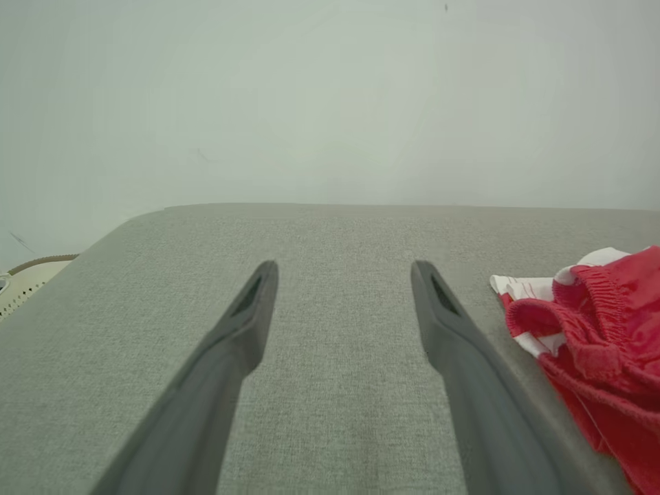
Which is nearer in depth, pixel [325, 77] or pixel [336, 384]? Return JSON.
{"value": "pixel [336, 384]"}
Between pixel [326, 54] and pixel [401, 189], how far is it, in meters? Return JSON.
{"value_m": 0.243}
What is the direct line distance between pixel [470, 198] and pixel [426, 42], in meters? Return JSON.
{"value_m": 0.261}
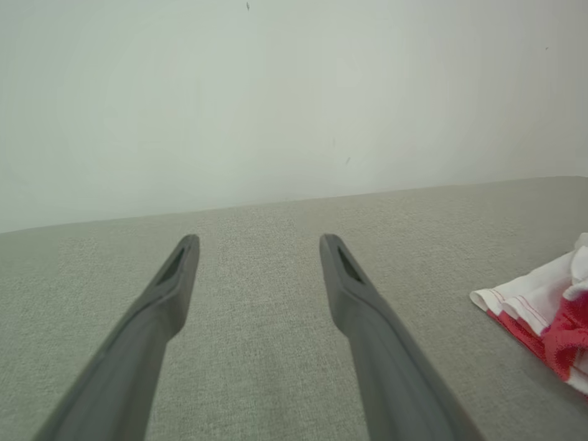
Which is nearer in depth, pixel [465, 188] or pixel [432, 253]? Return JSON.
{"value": "pixel [432, 253]"}
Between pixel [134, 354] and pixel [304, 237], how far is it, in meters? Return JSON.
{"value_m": 0.252}
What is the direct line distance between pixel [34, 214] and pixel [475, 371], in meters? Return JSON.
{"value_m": 0.602}
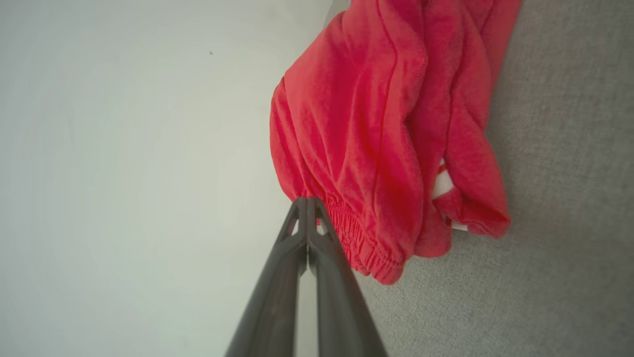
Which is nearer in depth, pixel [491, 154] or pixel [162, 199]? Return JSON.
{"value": "pixel [491, 154]"}
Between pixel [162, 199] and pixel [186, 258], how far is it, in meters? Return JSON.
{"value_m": 0.175}
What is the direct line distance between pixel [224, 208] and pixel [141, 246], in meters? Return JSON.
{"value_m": 0.222}
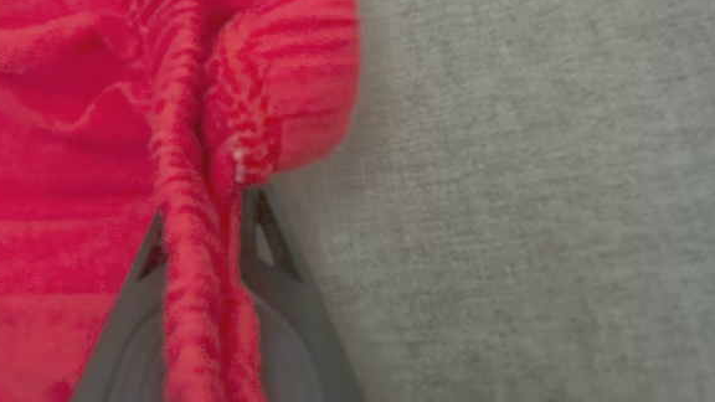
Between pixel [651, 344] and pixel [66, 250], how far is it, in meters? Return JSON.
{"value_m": 0.089}
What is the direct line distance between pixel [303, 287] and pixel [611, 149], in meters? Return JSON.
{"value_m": 0.053}
